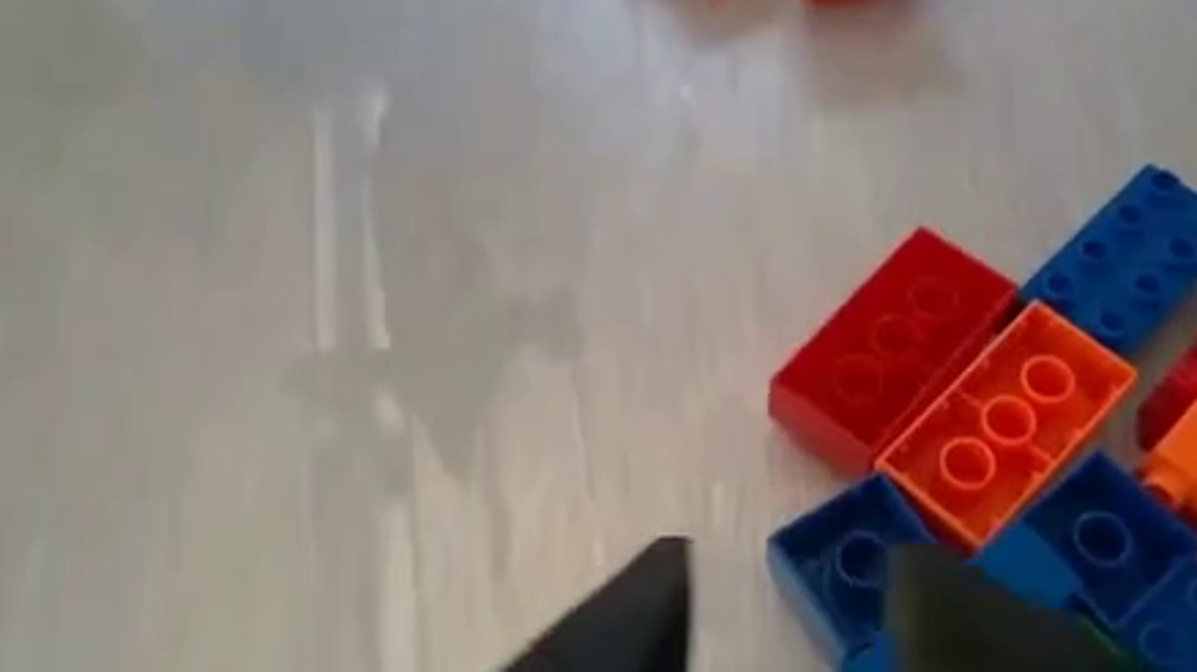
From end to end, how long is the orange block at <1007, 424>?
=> 6.0 cm
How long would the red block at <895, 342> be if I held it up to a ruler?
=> 6.8 cm
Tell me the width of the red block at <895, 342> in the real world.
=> 3.1 cm
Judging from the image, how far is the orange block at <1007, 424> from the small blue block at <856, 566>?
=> 5.3 cm
